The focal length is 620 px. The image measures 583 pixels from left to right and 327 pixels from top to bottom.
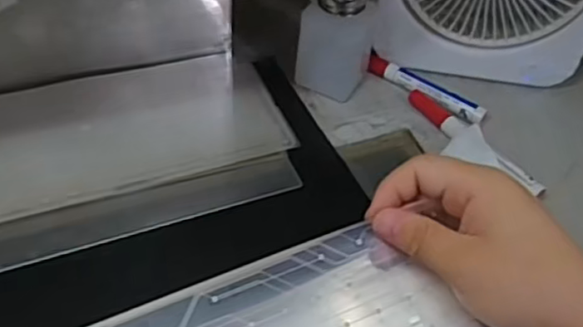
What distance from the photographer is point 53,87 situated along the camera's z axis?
51.2 centimetres

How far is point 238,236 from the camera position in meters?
0.483

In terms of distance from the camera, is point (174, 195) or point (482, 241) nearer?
point (482, 241)

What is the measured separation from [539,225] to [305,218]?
0.208 m

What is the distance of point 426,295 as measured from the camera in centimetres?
35.0

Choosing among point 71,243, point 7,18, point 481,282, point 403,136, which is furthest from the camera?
point 403,136

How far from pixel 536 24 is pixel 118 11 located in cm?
35.6

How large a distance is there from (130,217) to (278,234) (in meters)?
0.113

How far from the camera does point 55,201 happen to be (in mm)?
439

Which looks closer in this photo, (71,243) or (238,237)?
(71,243)

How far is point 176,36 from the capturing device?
53.7cm

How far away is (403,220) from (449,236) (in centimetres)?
2.6

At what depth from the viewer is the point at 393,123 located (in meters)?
0.538

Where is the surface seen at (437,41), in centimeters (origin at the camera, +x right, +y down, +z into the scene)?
(13.3, -11.1, 55.7)

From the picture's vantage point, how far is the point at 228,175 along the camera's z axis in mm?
464

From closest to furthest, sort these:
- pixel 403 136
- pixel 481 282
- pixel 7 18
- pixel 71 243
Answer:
pixel 481 282 < pixel 71 243 < pixel 7 18 < pixel 403 136

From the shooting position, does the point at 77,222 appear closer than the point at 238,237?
Yes

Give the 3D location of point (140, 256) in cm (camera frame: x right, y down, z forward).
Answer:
(-11.1, 6.9, 47.2)

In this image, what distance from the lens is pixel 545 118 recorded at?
0.550 metres

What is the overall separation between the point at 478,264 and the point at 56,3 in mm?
365

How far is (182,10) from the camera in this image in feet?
1.710

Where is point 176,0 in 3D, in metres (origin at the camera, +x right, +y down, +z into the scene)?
(-0.095, -0.135, 0.512)

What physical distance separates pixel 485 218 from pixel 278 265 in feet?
0.368
